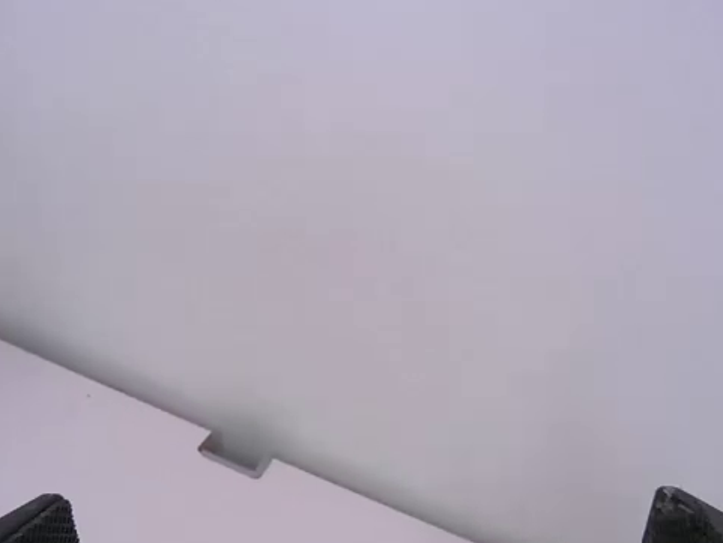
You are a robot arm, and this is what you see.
**Point (x=56, y=331) vs point (x=367, y=110): how much deeper into the scene is the first? In millimeters, please. No need to be exact. Use a full sentence.**
Behind point (x=367, y=110), at a greater camera distance, sits point (x=56, y=331), by 183 millimetres.

**Am I right that point (x=56, y=279) is closer to the camera than point (x=384, y=282), or not? Reply YES or NO.**
NO

**Report the depth value at point (x=233, y=215). In millimeters, please. No need to be exact. Use a full sentence.**
Point (x=233, y=215) has a depth from the camera of 489 millimetres.

**Point (x=14, y=175) or point (x=496, y=358), which one's closer? Use a full sentence.**
Between point (x=496, y=358) and point (x=14, y=175), the lens is nearest to point (x=496, y=358).

**Measure how far point (x=233, y=215) and point (x=384, y=282) are from each other. In millimeters, please. No need to be exact. Use a full sentence.**
The distance from point (x=233, y=215) to point (x=384, y=282) is 136 millimetres.

**Could you tell me how far apart point (x=496, y=358) and point (x=14, y=175) really are? In millimeters, please. No need to be exact. Use a full sentence.**
The estimated distance from point (x=14, y=175) to point (x=496, y=358) is 467 millimetres.

